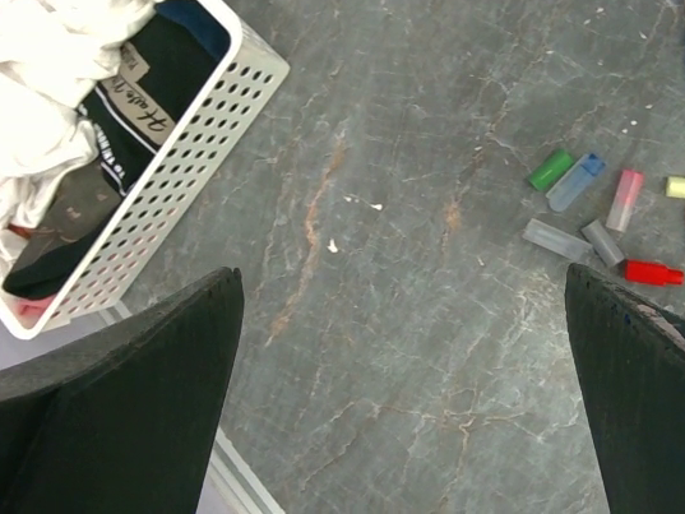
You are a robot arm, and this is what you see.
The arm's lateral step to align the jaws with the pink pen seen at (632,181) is 5.7 inches right.
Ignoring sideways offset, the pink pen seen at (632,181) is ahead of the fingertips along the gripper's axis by 6.0 inches.
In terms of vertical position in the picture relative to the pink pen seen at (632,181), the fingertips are further down.
